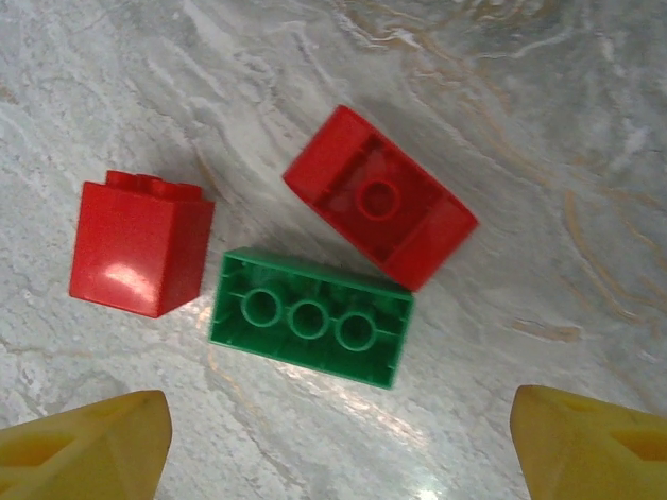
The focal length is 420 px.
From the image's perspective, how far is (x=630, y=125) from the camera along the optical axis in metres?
0.138

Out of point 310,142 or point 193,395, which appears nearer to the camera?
point 310,142

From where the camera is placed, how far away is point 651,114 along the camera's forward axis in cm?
13.7

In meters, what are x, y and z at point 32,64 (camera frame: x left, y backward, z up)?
(0.117, -0.161, 0.072)

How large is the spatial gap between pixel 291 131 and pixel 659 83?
0.409ft

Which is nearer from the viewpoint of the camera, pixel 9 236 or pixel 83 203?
pixel 83 203

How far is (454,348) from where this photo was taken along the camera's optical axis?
0.503 ft

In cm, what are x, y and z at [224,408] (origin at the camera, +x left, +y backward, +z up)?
(4.4, -16.7, -6.4)

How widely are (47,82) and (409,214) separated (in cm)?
14.9

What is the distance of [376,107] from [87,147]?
113 mm

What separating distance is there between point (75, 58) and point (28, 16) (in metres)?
0.024

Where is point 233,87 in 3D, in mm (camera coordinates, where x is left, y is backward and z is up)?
(37, -153, 60)

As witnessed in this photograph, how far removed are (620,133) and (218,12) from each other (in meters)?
0.147

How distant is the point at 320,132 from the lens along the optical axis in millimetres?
135

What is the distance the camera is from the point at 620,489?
59 millimetres

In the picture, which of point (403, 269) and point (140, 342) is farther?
point (140, 342)

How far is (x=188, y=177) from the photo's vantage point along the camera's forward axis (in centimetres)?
15.8

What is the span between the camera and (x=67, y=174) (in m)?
0.164

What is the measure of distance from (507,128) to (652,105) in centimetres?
4.7

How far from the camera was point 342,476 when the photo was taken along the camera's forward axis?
0.538ft

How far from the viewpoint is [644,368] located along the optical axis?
0.146m
